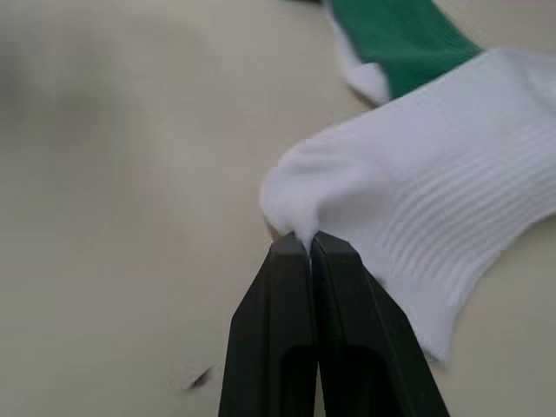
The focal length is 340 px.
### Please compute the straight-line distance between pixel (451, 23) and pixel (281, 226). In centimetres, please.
20.3

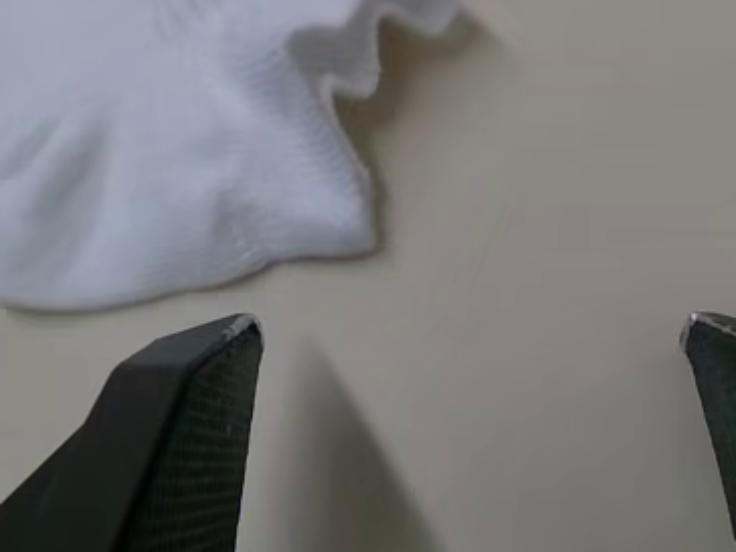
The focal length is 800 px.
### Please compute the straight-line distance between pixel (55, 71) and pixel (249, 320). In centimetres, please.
7.2

